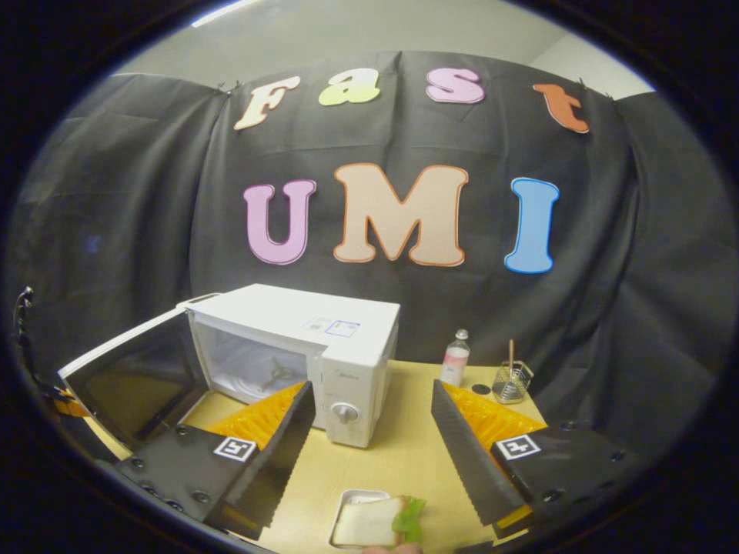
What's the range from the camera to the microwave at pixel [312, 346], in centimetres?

Estimated at 35.2cm.

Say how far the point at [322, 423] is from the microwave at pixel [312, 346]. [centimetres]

Around 19.8cm, point to point.

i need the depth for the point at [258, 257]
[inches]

About 29.0in from the camera.

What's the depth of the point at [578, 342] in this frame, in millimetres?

It's 593mm away.

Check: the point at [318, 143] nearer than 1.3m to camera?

yes

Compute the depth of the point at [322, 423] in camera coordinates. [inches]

15.1in or so.

